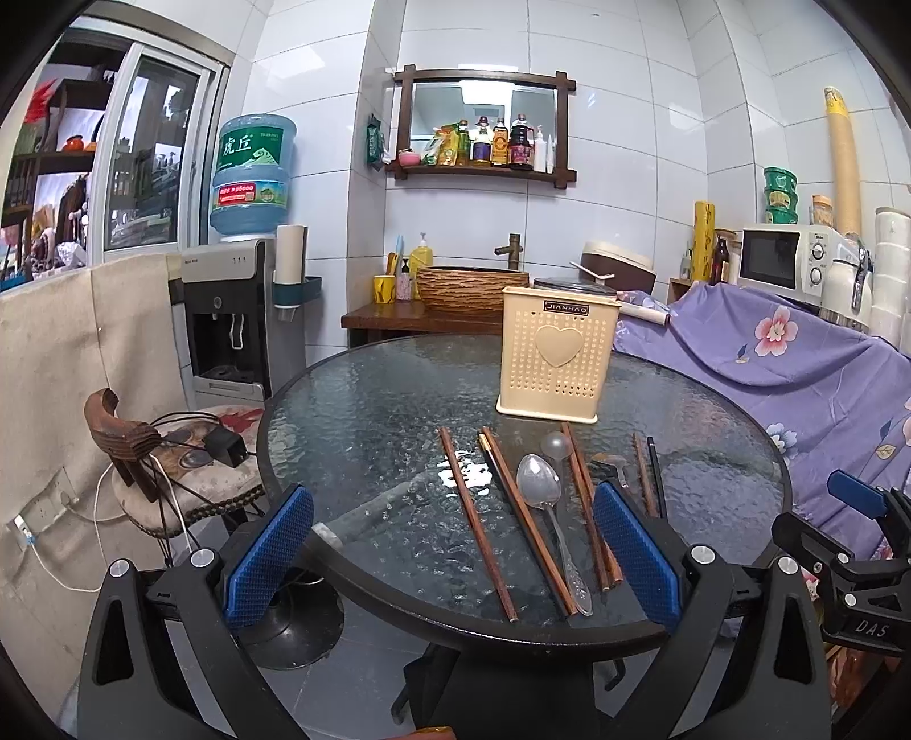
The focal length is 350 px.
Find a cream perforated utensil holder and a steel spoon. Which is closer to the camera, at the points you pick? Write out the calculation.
Cream perforated utensil holder: at (557, 364), depth ≈ 41.2 cm
Steel spoon: at (541, 492), depth ≈ 28.2 cm
Comparison: 28.2 < 41.2
Closer: steel spoon
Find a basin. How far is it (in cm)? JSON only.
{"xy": [473, 281], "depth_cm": 101.2}
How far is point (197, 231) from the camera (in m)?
0.872
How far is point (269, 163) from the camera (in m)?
0.767
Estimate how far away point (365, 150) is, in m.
1.016
